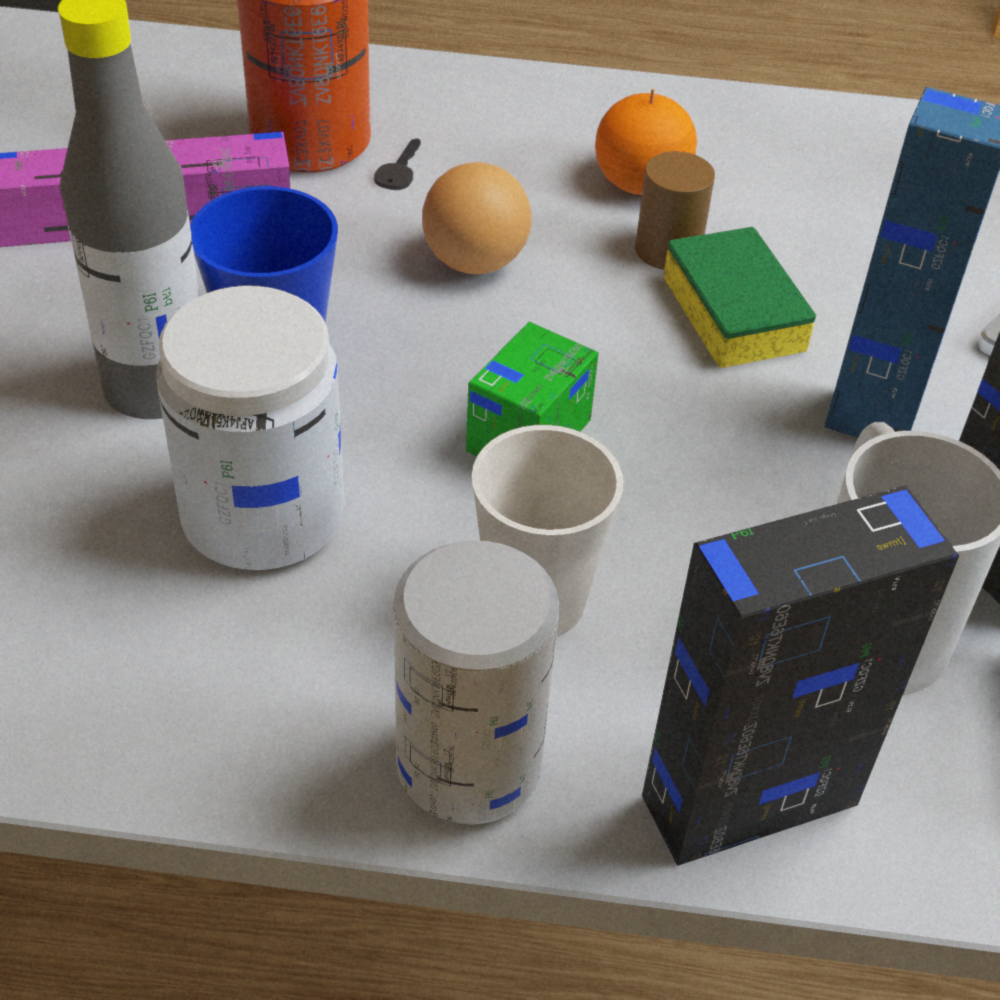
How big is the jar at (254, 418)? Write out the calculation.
True span ~ 14.0 cm
Endpoints: (232, 287), (279, 567)
Apparent span = sqrt((279 - 232)**2 + (567 - 287)**2) = 284 px
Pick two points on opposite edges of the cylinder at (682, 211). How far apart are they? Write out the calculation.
True span ~ 4.1 cm
Endpoints: (640, 206), (707, 215)
Apparent span = sqrt((707 - 640)**2 + (215 - 206)**2) = 68 px
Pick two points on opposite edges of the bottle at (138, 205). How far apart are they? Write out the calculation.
True span ~ 5.8 cm
Endpoints: (66, 215), (185, 199)
Apparent span = sqrt((185 - 66)**2 + (215 - 199)**2) = 120 px
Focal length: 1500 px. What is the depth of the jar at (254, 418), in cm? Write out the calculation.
Depth = focal length * true span / apparent span = 1500 * 14.0 / 284 = 73.9 cm
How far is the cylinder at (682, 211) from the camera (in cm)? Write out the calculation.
Depth = focal length * true span / apparent span = 1500 * 4.1 / 68 = 90.4 cm
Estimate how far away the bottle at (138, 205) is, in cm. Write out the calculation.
Depth = focal length * true span / apparent span = 1500 * 5.8 / 120 = 72.5 cm
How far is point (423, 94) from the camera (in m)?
1.062
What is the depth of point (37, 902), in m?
1.575
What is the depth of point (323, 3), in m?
0.901
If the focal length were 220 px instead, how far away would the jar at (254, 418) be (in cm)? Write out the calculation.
Depth = focal length * true span / apparent span = 220 * 14.0 / 284 = 10.8 cm
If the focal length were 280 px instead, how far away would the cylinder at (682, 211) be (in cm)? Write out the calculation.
Depth = focal length * true span / apparent span = 280 * 4.1 / 68 = 16.9 cm
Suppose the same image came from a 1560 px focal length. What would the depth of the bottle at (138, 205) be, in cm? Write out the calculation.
Depth = focal length * true span / apparent span = 1560 * 5.8 / 120 = 75.4 cm
